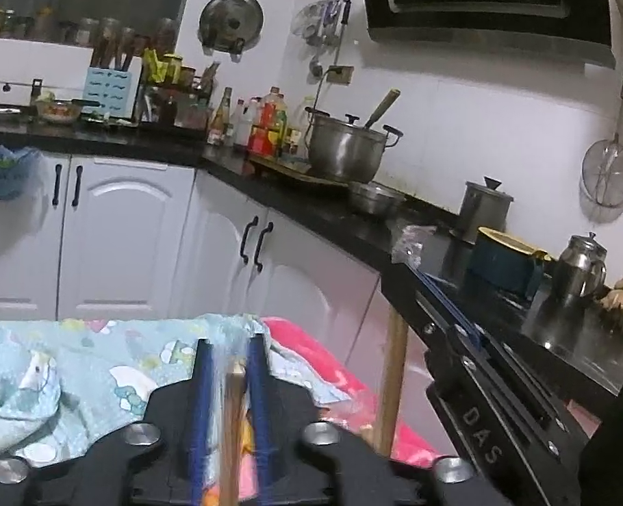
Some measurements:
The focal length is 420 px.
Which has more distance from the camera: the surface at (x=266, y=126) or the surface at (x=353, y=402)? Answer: surface at (x=266, y=126)
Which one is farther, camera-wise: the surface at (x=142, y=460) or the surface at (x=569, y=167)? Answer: surface at (x=569, y=167)
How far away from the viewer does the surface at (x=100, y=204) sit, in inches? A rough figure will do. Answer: 46
